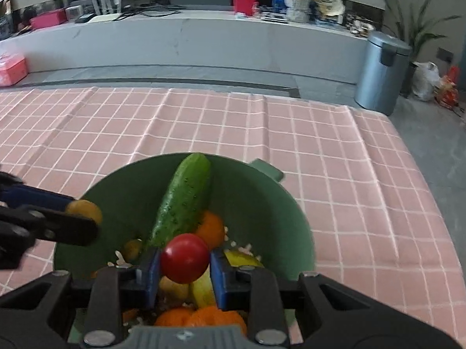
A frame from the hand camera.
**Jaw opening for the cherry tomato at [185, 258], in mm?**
23 mm

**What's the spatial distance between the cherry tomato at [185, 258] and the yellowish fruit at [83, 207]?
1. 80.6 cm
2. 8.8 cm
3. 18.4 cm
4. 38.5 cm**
2. 8.8 cm

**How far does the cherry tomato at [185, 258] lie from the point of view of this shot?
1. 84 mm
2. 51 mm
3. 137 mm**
3. 137 mm

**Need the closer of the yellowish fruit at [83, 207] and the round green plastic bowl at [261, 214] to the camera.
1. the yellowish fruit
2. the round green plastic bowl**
1. the yellowish fruit

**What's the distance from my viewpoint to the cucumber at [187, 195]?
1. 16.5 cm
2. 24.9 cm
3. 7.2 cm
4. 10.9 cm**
2. 24.9 cm

